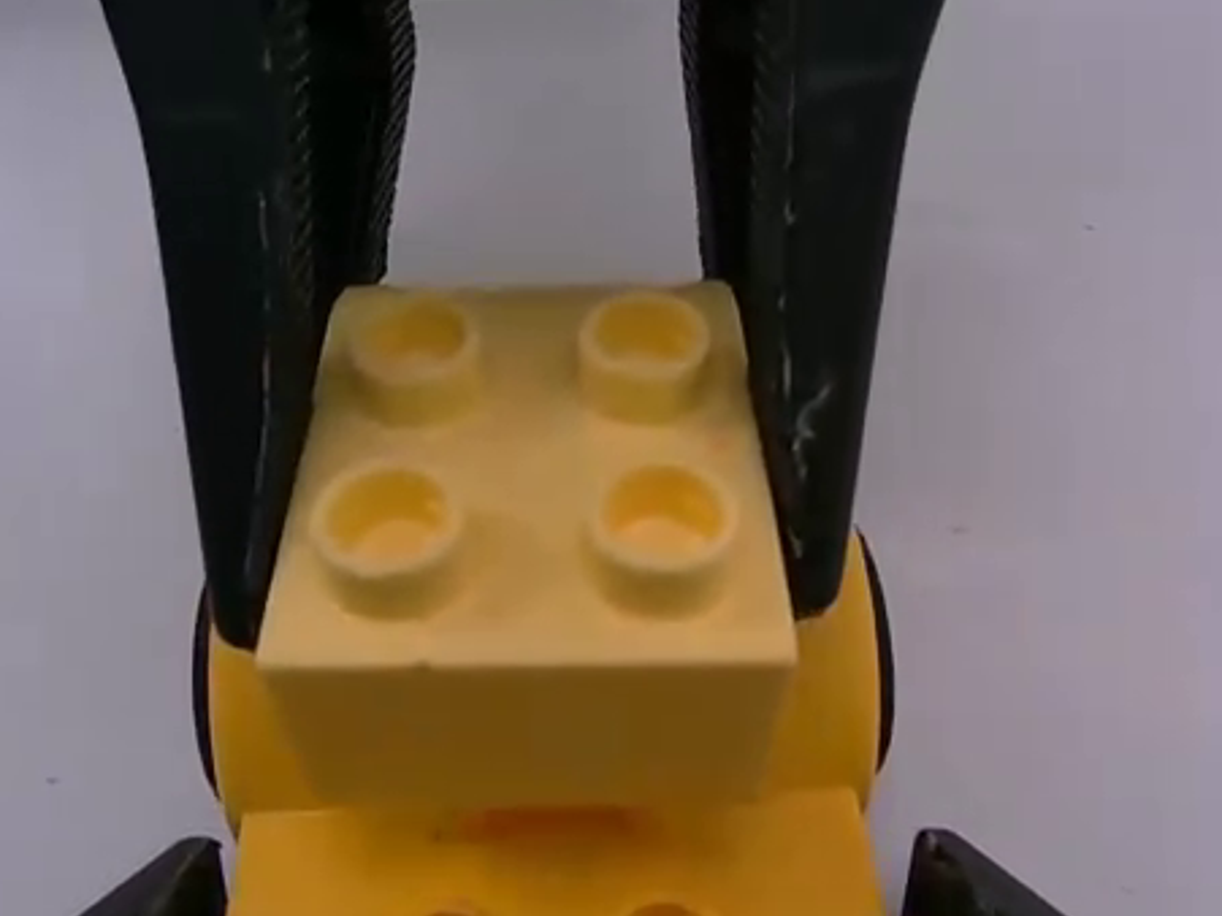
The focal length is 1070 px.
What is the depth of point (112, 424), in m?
0.150
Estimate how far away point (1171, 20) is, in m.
0.224
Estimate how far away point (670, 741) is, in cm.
7.1
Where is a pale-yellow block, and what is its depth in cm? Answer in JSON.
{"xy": [527, 608], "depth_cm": 6.7}
